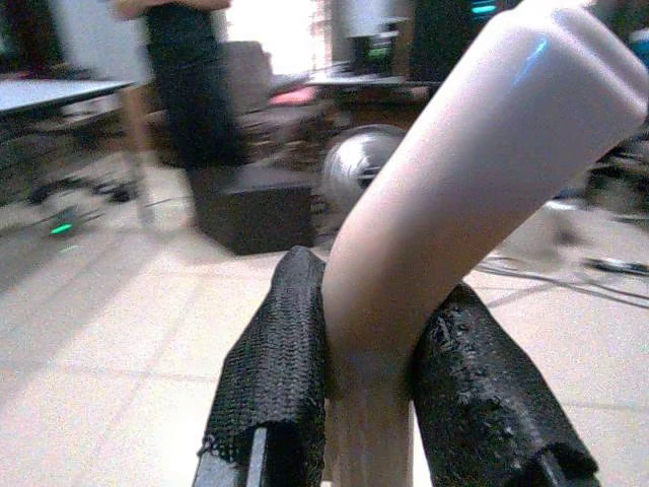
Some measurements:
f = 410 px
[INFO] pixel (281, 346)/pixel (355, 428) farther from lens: pixel (355, 428)
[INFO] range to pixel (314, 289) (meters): 0.08
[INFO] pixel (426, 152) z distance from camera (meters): 0.06
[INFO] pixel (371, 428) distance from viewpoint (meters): 0.08
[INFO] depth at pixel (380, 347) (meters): 0.07
